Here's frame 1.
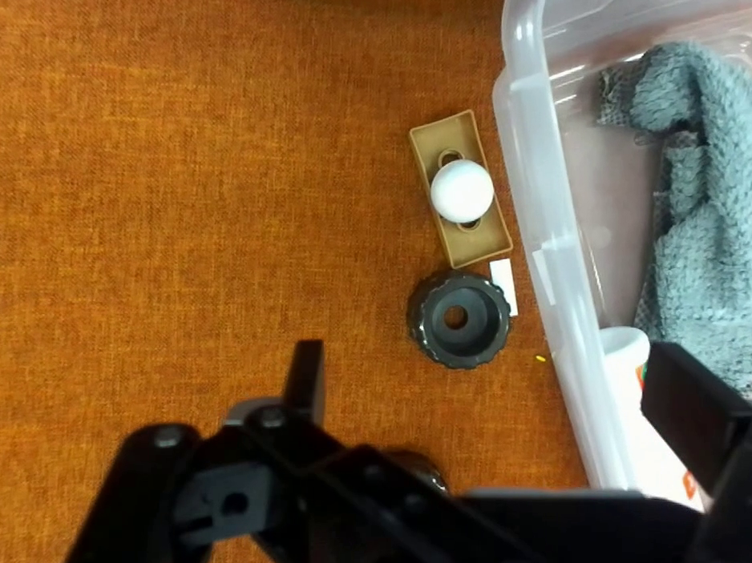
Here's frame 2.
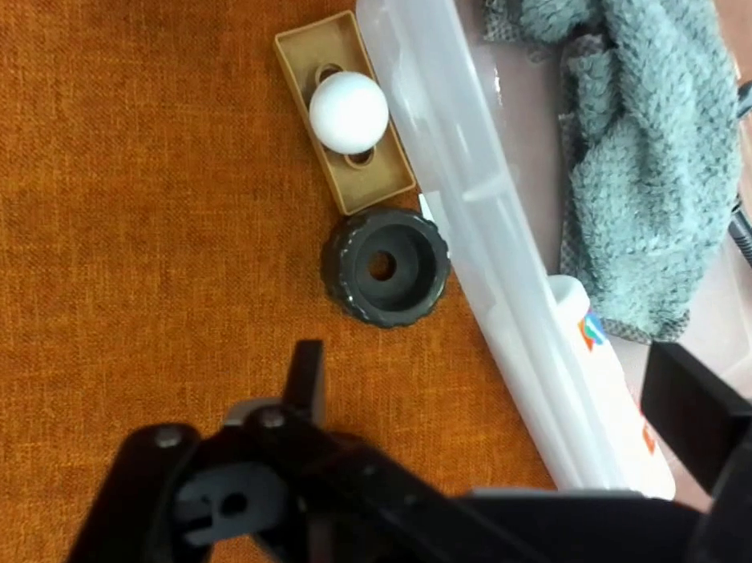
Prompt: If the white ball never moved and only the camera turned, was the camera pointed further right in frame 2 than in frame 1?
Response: yes

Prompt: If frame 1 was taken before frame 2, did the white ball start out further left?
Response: no

